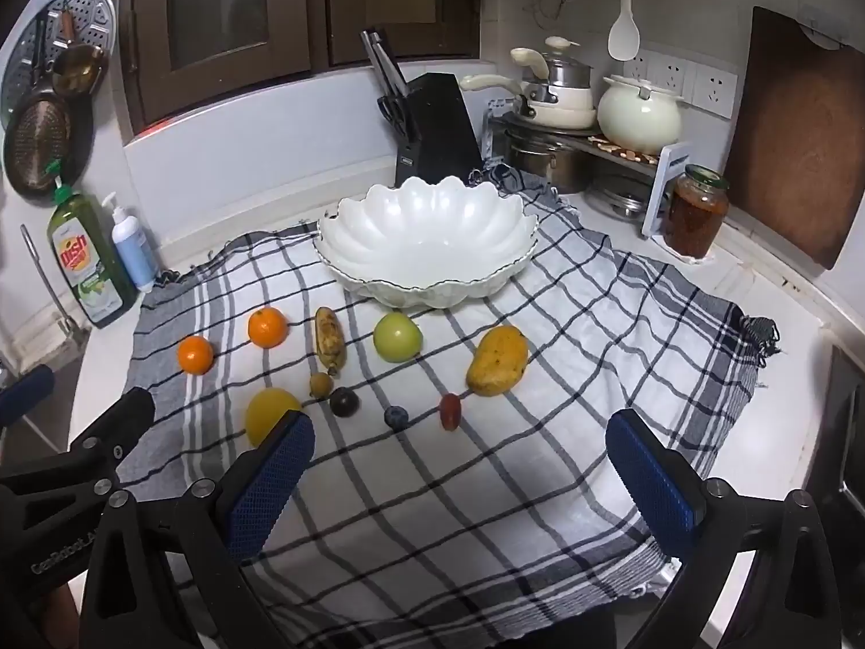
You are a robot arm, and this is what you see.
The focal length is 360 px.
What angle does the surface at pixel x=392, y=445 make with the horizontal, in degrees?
~0°

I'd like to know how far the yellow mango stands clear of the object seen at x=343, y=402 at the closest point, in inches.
~3.9 in

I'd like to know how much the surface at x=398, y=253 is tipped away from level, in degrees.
~3°

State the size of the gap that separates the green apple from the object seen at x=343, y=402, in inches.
~1.9 in

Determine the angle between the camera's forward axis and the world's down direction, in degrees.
~46°

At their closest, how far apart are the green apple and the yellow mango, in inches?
~2.1 in

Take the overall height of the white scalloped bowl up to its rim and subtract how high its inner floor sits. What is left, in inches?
~2.5 in

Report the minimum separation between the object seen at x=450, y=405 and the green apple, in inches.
~2.1 in

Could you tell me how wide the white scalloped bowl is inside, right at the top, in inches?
~10.7 in

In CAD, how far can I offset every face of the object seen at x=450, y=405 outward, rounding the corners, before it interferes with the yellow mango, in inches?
~0.6 in

